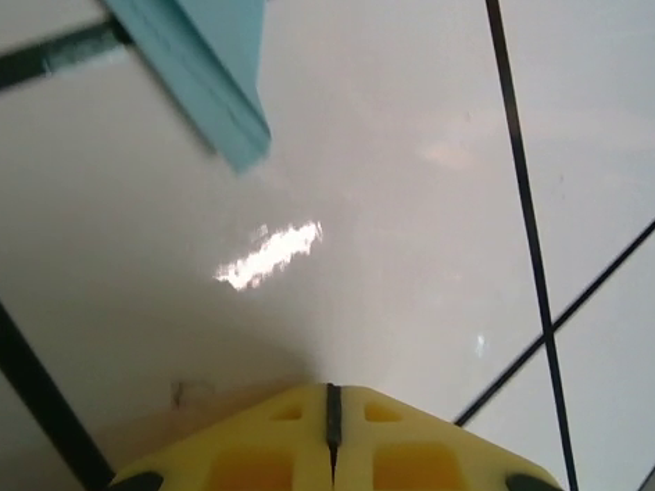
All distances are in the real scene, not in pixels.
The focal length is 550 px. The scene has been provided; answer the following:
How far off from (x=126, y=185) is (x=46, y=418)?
0.03 m

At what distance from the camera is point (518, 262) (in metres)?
0.13

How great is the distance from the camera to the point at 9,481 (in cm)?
7.1

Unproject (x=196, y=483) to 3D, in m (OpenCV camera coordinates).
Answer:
(-0.015, 0.028, 0.066)

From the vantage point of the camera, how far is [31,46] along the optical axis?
0.06m

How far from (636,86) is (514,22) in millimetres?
58

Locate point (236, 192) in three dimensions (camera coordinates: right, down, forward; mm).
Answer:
(-13, -8, 81)

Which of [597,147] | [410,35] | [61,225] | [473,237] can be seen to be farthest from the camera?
[597,147]

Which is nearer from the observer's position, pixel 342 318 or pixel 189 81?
pixel 189 81

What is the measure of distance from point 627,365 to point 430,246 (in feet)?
0.35

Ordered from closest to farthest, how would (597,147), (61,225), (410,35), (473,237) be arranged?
1. (61,225)
2. (410,35)
3. (473,237)
4. (597,147)

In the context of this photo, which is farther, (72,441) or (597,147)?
(597,147)

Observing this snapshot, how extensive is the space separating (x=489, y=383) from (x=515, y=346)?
1.2cm

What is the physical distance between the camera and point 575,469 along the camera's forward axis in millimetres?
168

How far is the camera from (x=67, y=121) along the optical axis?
2.58 inches

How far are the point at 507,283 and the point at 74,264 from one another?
3.69 inches

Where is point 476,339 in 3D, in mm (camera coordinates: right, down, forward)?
(33, 21, 124)

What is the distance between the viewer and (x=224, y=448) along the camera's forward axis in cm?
7.3

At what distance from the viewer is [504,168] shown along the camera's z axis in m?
0.12

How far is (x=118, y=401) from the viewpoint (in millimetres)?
78

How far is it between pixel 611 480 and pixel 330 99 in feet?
0.56

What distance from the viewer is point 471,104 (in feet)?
0.35
